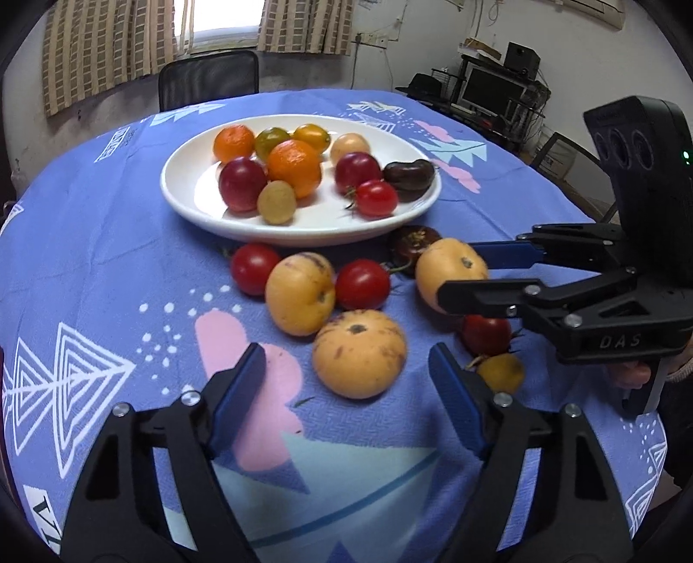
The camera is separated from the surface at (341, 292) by 142 millimeters.
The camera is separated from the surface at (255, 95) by 470 millimeters.
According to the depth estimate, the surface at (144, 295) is 134 millimeters from the camera.
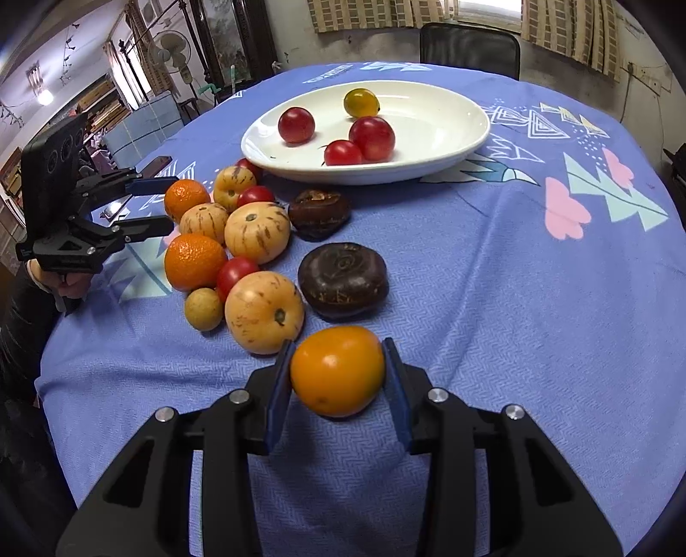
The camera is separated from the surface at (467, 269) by 136 millimeters.
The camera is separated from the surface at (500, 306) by 123 millimeters.
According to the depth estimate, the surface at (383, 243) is 164 millimeters from the camera.
